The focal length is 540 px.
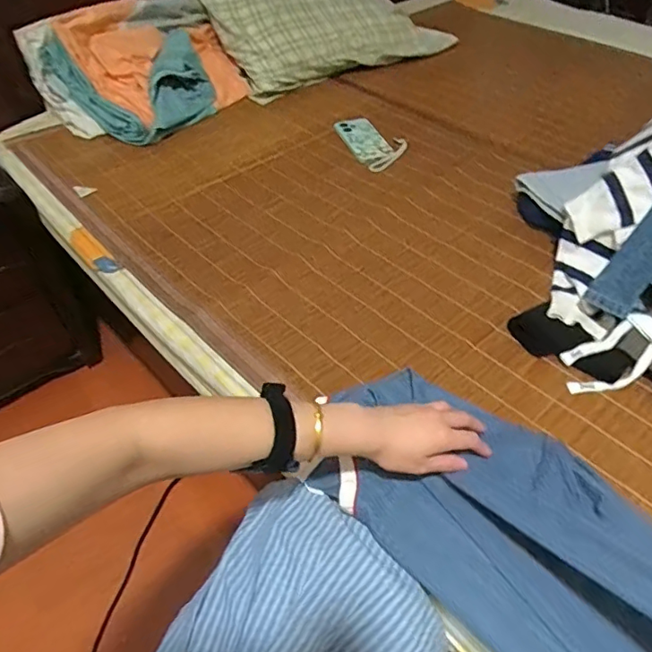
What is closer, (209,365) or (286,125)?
(209,365)

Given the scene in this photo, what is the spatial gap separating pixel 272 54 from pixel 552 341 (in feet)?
2.925

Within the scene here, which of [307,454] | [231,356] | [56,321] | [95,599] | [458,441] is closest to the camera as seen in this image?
[307,454]

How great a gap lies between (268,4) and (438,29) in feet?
1.765

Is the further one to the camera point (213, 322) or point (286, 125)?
point (286, 125)

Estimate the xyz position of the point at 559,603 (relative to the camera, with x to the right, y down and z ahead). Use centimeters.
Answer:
(20.8, 24.7, 48.6)

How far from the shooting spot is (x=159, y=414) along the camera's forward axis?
41.1 cm

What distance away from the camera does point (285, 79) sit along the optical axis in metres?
1.225

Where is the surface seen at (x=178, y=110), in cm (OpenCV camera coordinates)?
(-31.3, -45.8, 114.2)

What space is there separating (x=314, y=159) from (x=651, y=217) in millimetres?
590

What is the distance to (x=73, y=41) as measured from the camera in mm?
1044

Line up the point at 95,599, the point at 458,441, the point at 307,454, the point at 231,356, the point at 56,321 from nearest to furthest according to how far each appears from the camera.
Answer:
1. the point at 307,454
2. the point at 458,441
3. the point at 231,356
4. the point at 95,599
5. the point at 56,321

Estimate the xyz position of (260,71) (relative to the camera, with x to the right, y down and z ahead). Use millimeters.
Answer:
(-148, -575, 1207)

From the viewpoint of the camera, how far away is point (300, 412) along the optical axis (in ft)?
1.587

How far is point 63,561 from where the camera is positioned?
89.1 cm

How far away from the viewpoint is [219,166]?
1014mm

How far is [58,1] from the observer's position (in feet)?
3.247

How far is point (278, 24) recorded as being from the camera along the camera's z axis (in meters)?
1.216

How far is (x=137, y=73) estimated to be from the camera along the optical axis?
3.724 feet

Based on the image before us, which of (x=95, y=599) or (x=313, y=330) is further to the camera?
(x=95, y=599)

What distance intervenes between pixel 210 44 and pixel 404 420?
1086 mm

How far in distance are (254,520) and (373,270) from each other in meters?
0.404

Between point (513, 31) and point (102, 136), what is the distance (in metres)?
1.105
